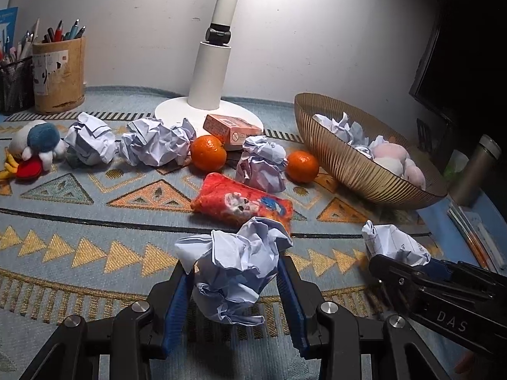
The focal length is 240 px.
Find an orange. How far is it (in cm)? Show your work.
Position in the image: (209, 155)
Opposite edges: (190, 153), (226, 153)
Span in the image = 226 - 190 = 36 px
Real span ≈ 3.6 cm
Distance from the camera = focal length × real span / span in the image = 240 × 3.6 / 36 = 24.0 cm
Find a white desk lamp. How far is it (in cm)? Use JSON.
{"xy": [205, 100], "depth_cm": 32.2}
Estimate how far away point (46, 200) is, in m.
0.165
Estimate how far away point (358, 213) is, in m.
0.256
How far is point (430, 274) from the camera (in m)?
0.143
